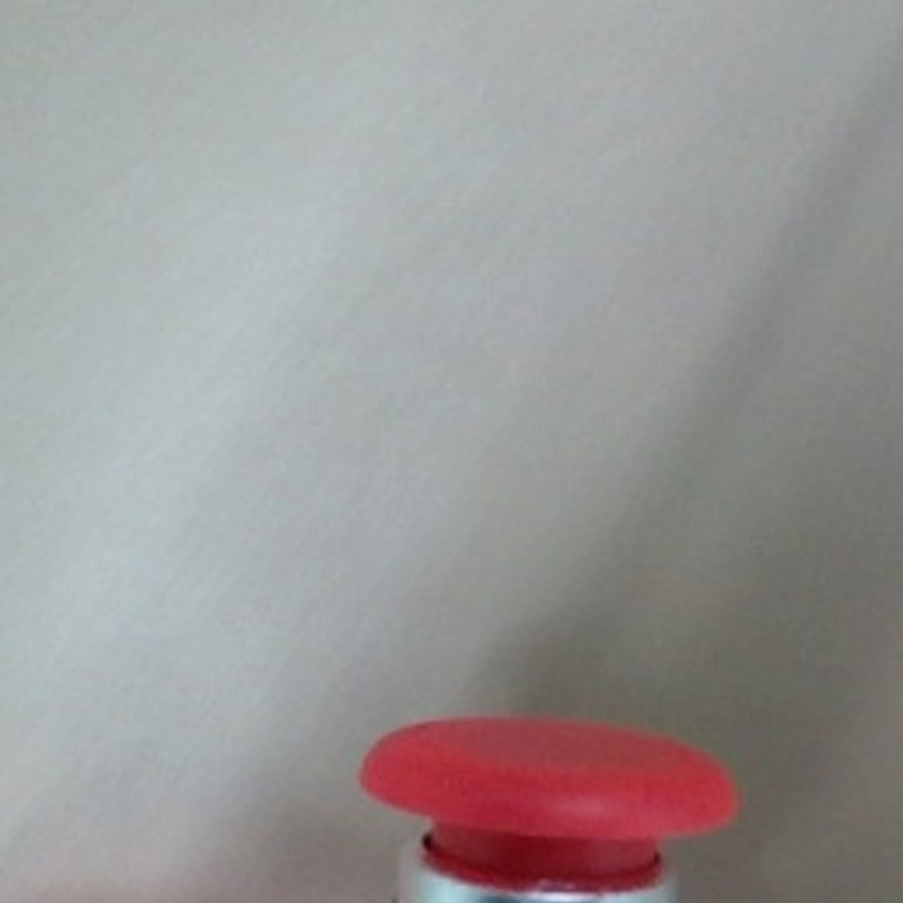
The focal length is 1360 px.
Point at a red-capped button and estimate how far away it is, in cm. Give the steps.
Location: (533, 803)
Endpoints: (386, 803), (736, 803)
Size in the image = 736 - 386 = 350 px
Real size ≈ 3.7 cm
Depth = focal length × real size / size in the image = 1360 × 3.7 / 350 = 14.4 cm
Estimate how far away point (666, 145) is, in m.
0.234
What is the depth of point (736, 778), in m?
0.245
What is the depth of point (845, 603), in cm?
24.4
